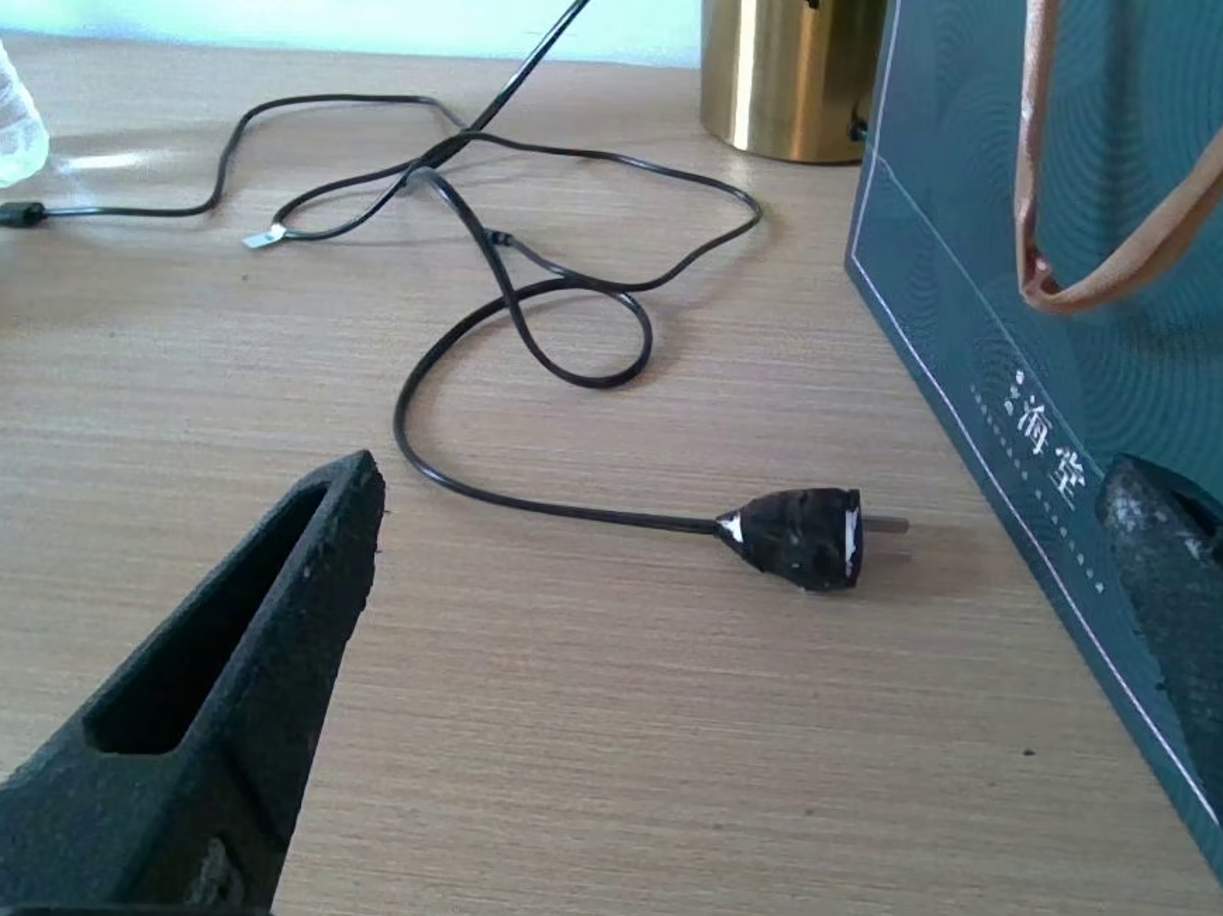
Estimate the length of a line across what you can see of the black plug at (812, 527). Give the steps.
Actual size ≈ 3.2 cm
Endpoints: (812, 488), (812, 590)
Apparent size = 590 - 488 = 102 px
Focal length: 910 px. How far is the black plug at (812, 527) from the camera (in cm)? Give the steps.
Distance from the camera = focal length * actual size / apparent size = 910 * 3.2 / 102 = 28.5 cm
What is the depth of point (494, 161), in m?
0.486
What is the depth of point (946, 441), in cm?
33.6
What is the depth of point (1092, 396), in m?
0.251
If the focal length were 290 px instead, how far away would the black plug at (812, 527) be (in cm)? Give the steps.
Distance from the camera = focal length * actual size / apparent size = 290 * 3.2 / 102 = 9.1 cm
